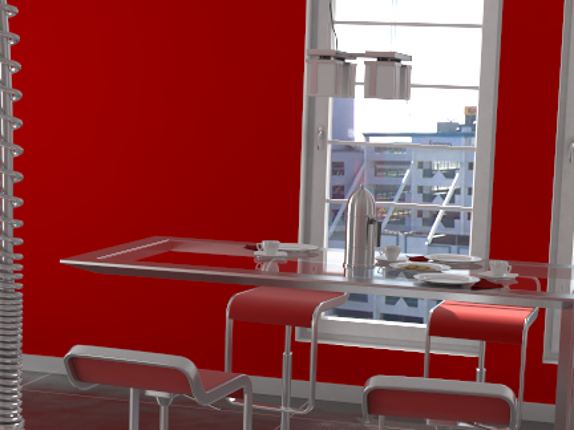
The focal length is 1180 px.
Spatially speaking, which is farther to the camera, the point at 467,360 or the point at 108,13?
the point at 108,13

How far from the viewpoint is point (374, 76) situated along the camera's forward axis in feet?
12.7

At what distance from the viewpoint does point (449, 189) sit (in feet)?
19.8

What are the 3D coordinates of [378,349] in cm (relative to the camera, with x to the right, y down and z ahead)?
(47, 70, 609)

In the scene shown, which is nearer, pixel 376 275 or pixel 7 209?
pixel 7 209

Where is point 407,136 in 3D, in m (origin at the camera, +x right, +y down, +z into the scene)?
(0.62, -0.41, 6.08)

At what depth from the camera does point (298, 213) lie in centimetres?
615

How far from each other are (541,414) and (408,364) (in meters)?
0.72

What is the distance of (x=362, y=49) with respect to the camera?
6108 mm

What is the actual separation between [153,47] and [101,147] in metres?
0.62

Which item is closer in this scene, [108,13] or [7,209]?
[7,209]

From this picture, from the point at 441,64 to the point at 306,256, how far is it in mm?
2095

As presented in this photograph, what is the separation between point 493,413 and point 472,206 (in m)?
3.05

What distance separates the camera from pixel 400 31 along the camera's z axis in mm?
6040

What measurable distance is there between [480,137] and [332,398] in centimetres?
156

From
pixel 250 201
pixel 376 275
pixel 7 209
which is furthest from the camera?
pixel 250 201

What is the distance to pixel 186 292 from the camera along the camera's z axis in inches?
251

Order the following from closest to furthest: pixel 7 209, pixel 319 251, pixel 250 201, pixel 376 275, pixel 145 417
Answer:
1. pixel 7 209
2. pixel 376 275
3. pixel 319 251
4. pixel 145 417
5. pixel 250 201

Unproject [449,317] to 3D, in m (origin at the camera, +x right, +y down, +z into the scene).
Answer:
(0.65, 0.41, 4.67)

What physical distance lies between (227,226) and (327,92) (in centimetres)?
244

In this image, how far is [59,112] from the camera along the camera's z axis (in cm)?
650

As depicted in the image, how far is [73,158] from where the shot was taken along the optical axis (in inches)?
256

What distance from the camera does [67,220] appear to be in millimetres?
6539
